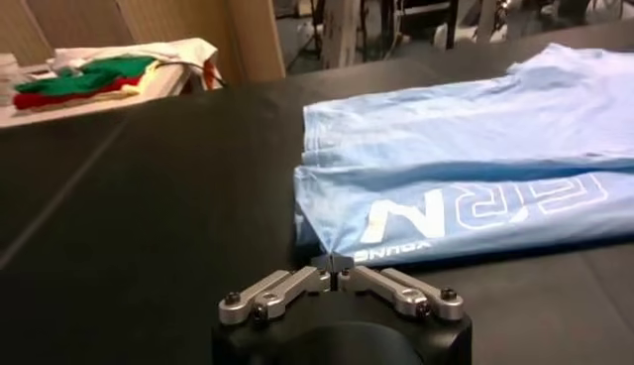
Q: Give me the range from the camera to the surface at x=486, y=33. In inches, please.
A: roughly 64.5in
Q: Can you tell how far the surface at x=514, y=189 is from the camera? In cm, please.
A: roughly 26.6cm
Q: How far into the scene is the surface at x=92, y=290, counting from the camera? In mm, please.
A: roughly 261mm
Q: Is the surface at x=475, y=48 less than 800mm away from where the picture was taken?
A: yes
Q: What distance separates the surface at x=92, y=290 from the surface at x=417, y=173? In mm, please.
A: roughly 289mm
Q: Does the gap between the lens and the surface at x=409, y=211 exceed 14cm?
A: yes
